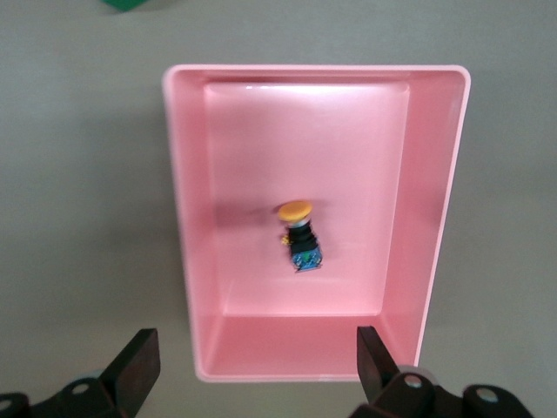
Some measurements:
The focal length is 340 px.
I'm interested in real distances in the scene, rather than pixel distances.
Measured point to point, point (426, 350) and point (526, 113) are 0.34 meters apart.
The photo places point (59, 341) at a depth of 0.48 meters.
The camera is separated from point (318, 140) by 0.38 meters.
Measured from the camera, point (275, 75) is 0.33 meters away.
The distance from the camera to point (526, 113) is 0.37 meters.
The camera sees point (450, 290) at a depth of 0.45 meters.
